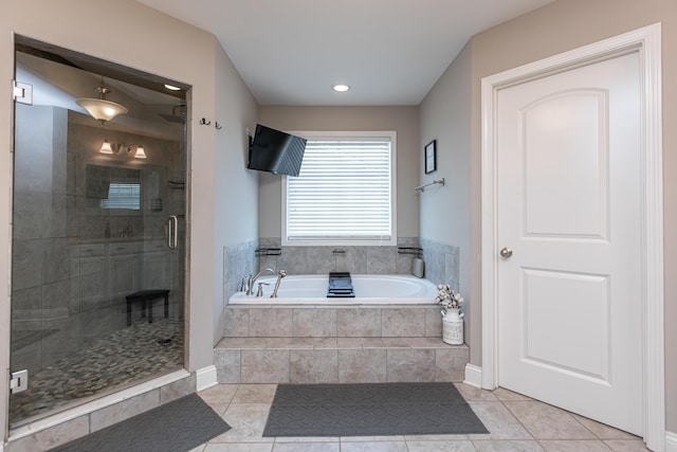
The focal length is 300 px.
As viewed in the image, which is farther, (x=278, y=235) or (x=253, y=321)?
(x=278, y=235)

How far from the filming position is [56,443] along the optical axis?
1.50 meters

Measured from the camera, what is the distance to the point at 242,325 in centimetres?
232

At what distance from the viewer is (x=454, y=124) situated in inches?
93.7

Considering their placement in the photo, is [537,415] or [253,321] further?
[253,321]

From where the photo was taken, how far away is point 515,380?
197 cm

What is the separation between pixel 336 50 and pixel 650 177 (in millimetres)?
2036

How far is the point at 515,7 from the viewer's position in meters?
1.81

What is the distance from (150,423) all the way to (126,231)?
50.1 inches

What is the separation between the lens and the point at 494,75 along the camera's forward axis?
1.98 metres

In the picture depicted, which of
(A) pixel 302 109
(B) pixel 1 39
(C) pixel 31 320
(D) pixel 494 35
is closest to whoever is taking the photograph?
(B) pixel 1 39

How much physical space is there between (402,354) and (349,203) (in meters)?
1.80

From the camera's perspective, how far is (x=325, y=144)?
345 cm

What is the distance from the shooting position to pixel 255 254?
3227 mm

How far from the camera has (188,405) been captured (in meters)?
1.85

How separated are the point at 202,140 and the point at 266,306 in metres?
1.28

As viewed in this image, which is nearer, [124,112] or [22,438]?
[22,438]

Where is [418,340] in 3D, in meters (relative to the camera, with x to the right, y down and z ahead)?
(0.60, 0.85, 2.26)

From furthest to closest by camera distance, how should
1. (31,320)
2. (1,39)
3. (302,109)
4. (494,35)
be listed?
(302,109)
(494,35)
(31,320)
(1,39)

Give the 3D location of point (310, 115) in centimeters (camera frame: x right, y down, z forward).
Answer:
(-31, -122, 337)

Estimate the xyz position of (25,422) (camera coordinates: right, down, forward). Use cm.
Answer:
(-153, 96, 148)

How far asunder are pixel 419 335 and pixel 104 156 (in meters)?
2.58

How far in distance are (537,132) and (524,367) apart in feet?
4.88
